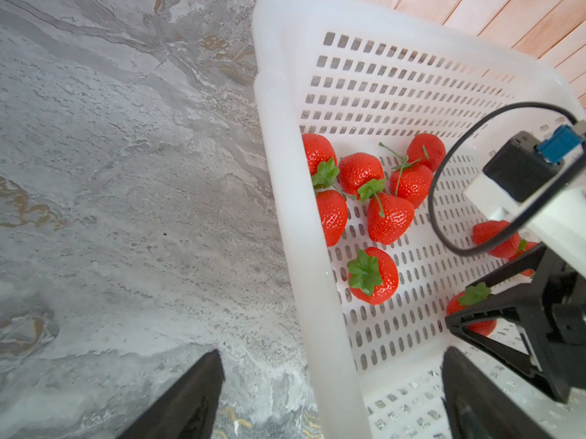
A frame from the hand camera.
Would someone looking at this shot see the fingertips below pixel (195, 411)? no
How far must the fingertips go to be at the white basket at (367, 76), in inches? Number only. 7.0
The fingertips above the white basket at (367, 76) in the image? no
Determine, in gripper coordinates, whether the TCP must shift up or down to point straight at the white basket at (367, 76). up
